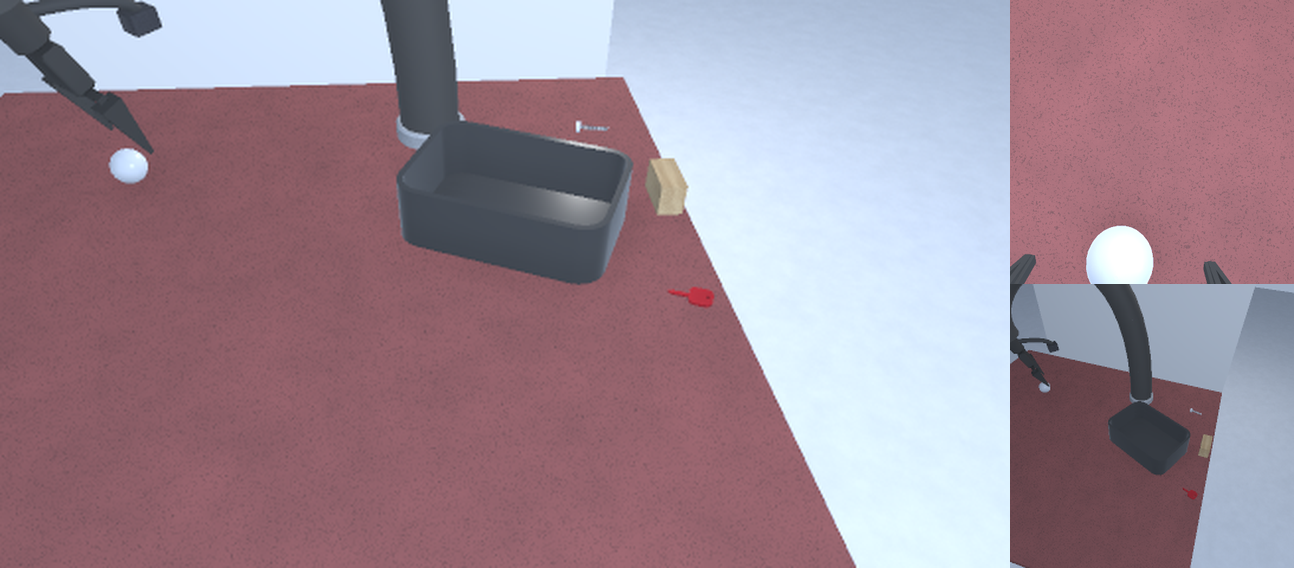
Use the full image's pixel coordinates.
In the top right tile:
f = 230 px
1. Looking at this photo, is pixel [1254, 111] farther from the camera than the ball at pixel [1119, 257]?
yes
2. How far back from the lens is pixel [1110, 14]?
6.7 inches or so.
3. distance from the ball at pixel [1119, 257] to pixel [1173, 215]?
2.0 inches
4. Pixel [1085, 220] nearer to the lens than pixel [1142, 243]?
no
